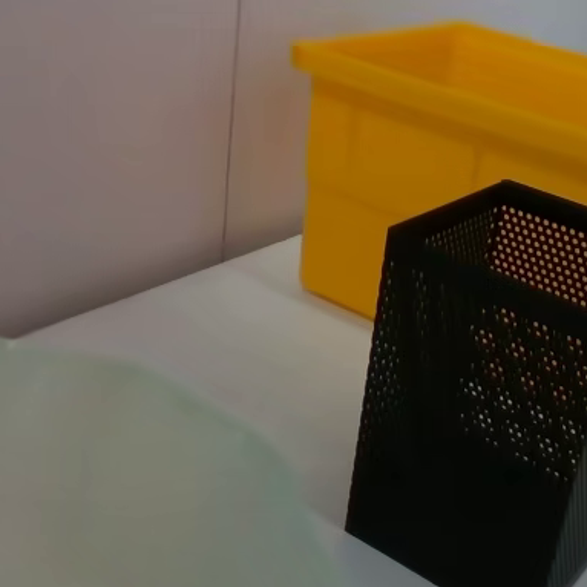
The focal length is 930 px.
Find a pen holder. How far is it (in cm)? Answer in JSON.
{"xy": [518, 409], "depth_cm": 25.3}
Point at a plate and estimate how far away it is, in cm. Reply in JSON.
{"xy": [98, 547], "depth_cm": 25.4}
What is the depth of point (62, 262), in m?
0.402
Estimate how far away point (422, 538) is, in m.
0.289
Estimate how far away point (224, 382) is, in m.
0.373
